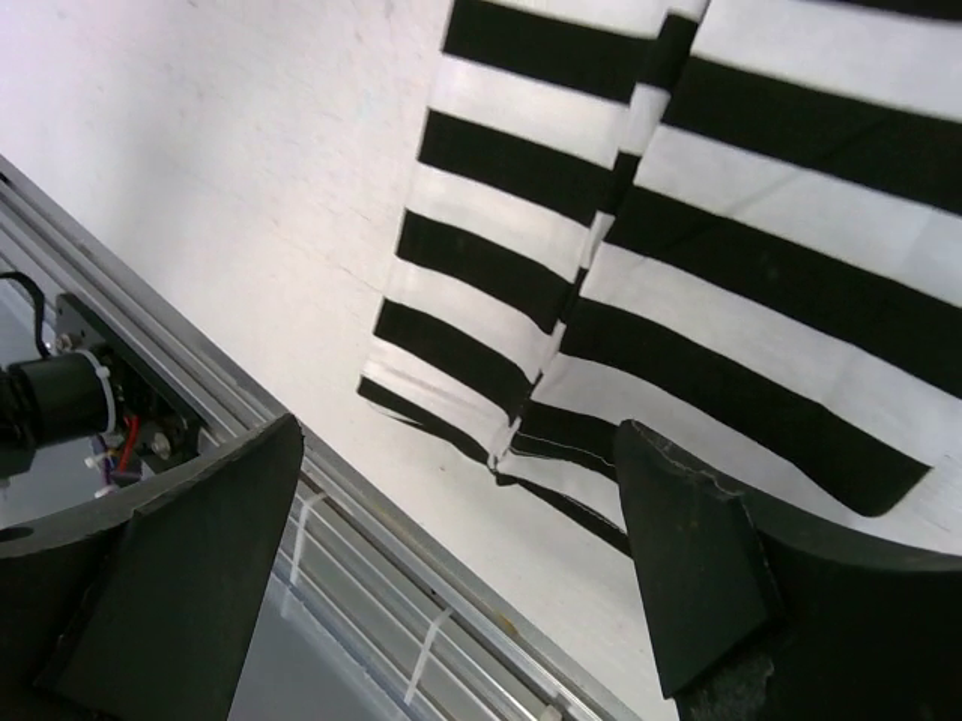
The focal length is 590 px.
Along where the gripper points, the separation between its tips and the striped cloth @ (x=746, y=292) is 4.7 centimetres.
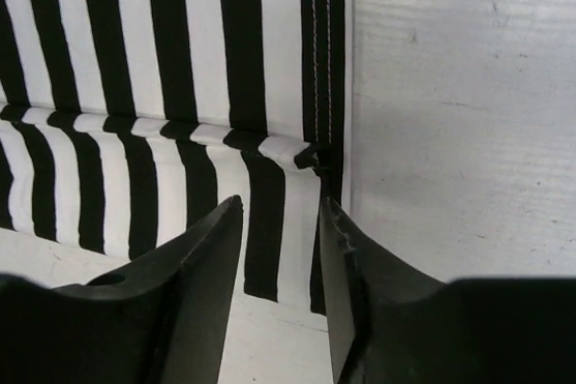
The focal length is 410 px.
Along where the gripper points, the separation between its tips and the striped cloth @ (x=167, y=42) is 8.9 centimetres.
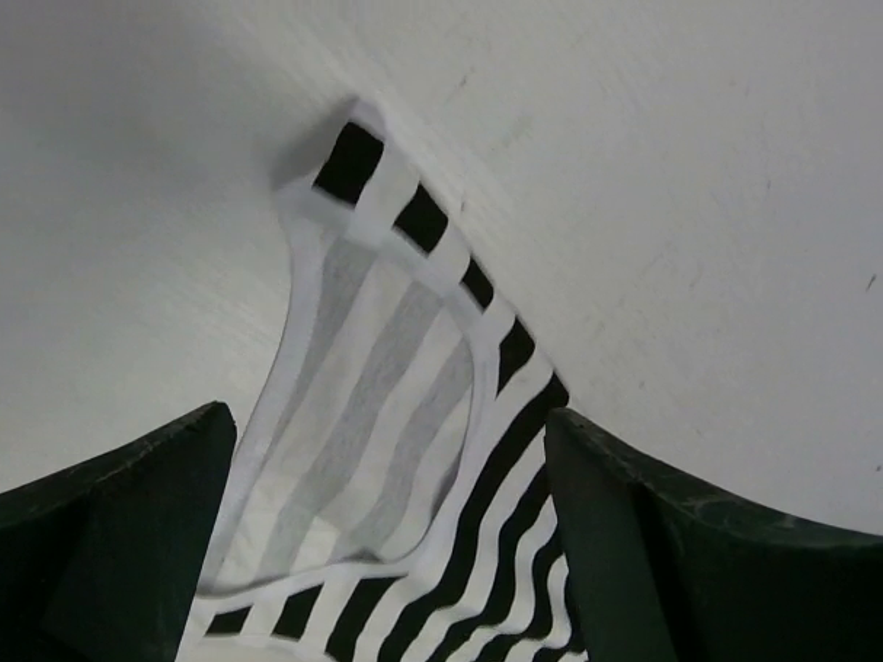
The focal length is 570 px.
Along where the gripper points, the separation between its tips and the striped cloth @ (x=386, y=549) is 4.2 centimetres.
